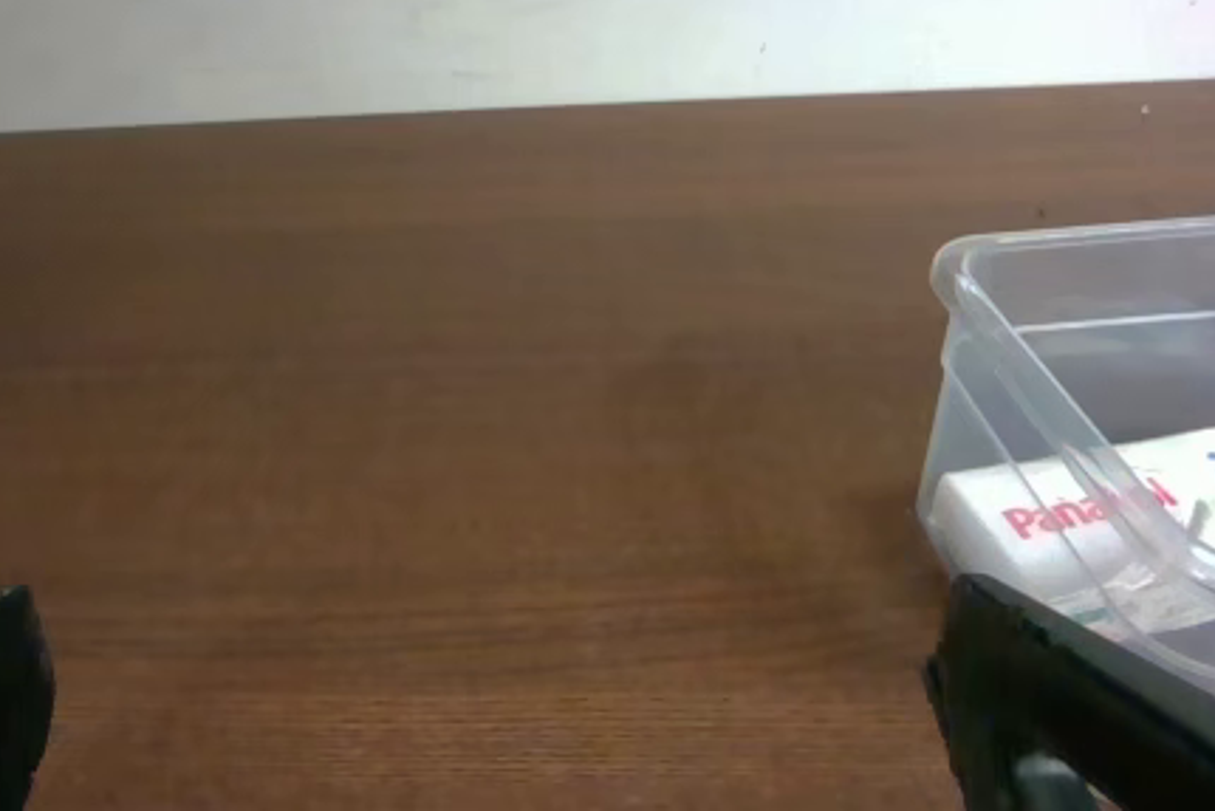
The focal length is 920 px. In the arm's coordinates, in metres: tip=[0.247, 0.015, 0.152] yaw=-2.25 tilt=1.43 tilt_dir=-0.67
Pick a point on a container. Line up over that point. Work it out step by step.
Container: pixel (1140, 332)
Spot straight below the gripper: below the image
Offset right in the image ≈ 0.202 m
Offset up in the image ≈ 0.176 m
Image right, in the arm's axes = (cos(yaw), sin(yaw)) = (cos(-2.25), sin(-2.25)) = (-0.628, -0.778)
Image up, in the arm's axes = (-sin(yaw), cos(yaw)) = (0.778, -0.628)
Move = offset right × image right + offset up × image up = 0.202 × (-0.628, -0.778) + 0.176 × (0.778, -0.628) = (0.010, -0.268) m
New position = tip + move = (0.247, 0.015) + (0.010, -0.268) = (0.257, -0.253) m
Distance to move = √(0.010² + (-0.268)²) = 0.268 m
Lined up to begin with (within 0.02 m)? 0.268 ≥ 0.02, so no
